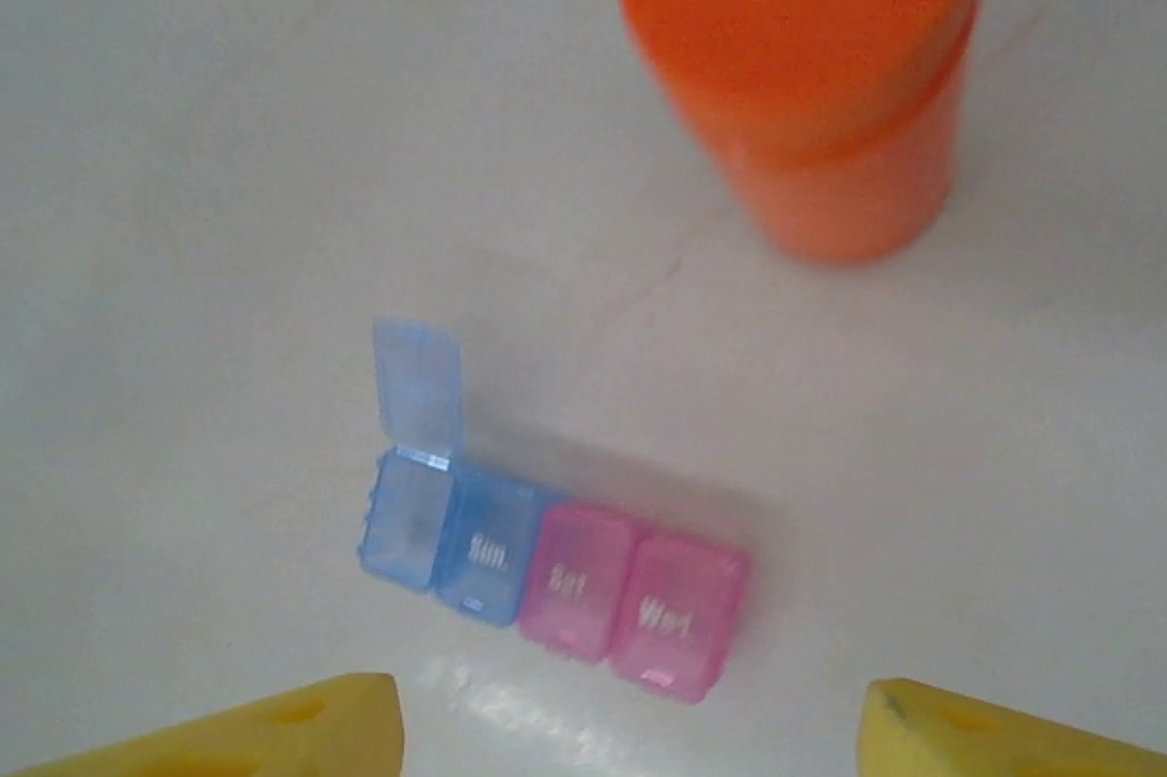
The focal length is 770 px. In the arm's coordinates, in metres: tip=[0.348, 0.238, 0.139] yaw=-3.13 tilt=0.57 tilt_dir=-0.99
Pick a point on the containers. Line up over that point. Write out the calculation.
Containers: pixel (556, 566)
Spot straight below the gripper: (778, 560)
Gap right in the picture ≈ -0.057 m
Gap up in the picture ≈ -0.001 m
Picture right, in the arm's axes = (cos(yaw), sin(yaw)) = (cos(-3.13), sin(-3.13)) = (-1.000, -0.012)
Picture up, in the arm's axes = (-sin(yaw), cos(yaw)) = (0.012, -1.000)
Move = gap right * picture right + gap up * picture up = -0.057 * (-1.000, -0.012) + (-0.001) * (0.012, -1.000) = (0.057, 0.002) m
New position = tip + move = (0.348, 0.238) + (0.057, 0.002) = (0.405, 0.240) m
Length of the move = sqrt(0.057^2 + 0.002^2) = 0.057 m
Lined up already (within 0.02 m)? 0.057 >= 0.02, so no
